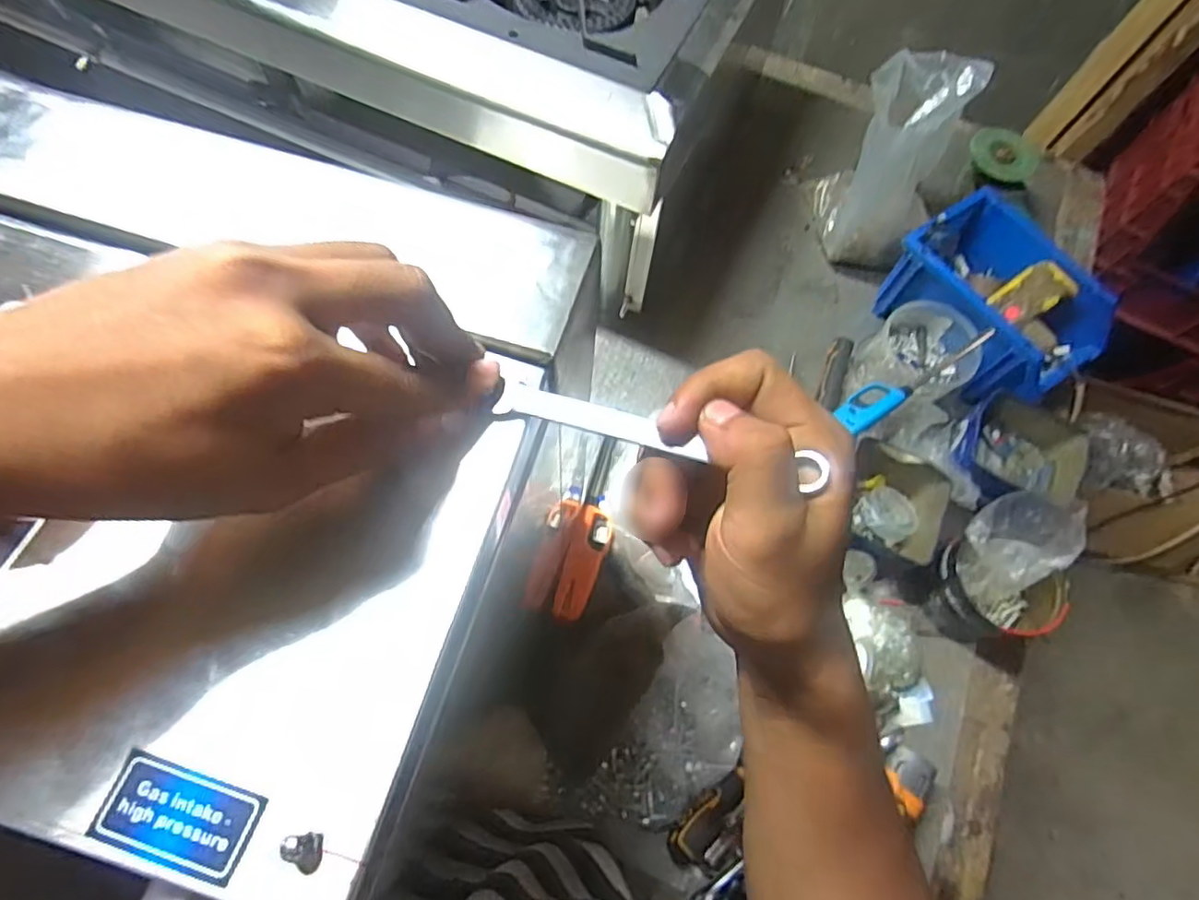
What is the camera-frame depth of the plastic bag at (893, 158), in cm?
79.9
